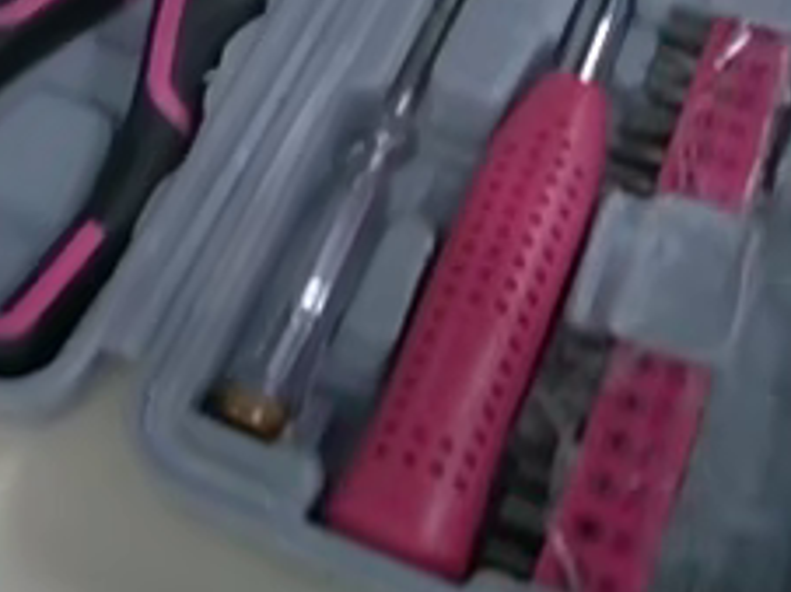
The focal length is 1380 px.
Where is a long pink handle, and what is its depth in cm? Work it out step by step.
Location: (411, 492)
Opposite edges: (423, 292), (544, 341)
Size in pixels = sqrt((544 - 423)**2 + (341 - 292)**2) = 131 px
Actual size ~ 2.2 cm
Distance = focal length * actual size / size in pixels = 1380 * 2.2 / 131 = 23.2 cm
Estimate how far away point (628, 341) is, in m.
0.232
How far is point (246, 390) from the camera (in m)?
0.231
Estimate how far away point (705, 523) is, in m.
0.222
